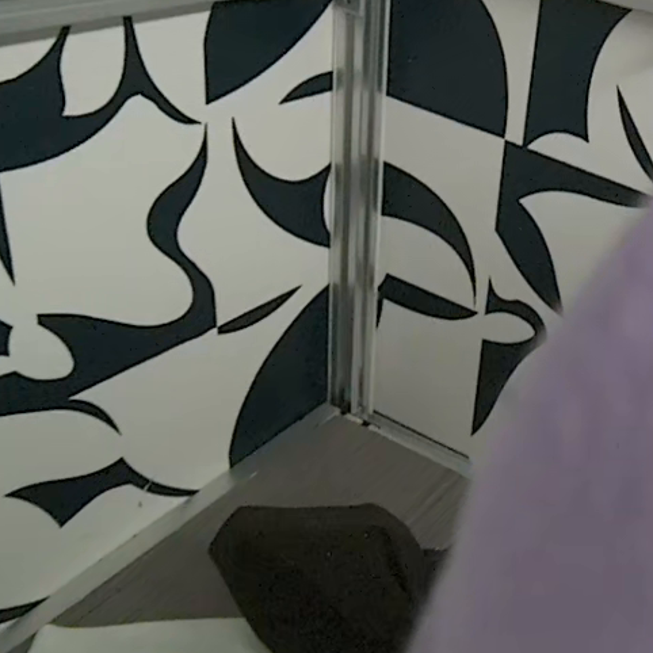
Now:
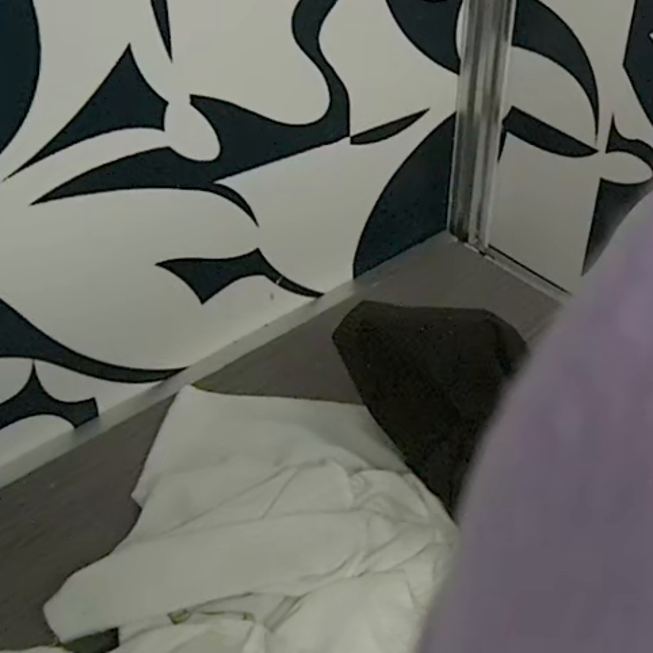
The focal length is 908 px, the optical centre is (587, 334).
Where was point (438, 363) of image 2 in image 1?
[325, 575]
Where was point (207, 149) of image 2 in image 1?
[59, 366]
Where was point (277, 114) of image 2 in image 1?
[135, 318]
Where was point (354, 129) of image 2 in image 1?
[221, 319]
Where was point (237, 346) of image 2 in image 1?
[102, 567]
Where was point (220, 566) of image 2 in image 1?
out of view
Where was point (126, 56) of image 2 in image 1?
out of view
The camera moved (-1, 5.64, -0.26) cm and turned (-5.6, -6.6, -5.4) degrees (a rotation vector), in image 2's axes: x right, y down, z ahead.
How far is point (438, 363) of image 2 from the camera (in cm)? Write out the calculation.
Same point in image 1: (325, 575)
Lens distortion: small, but non-square pixels can throw off triangulation
Depth ≈ 65.3 cm
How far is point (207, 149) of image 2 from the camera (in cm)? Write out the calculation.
Same point in image 1: (59, 366)
Lens distortion: small, but non-square pixels can throw off triangulation
Depth ≈ 70.4 cm
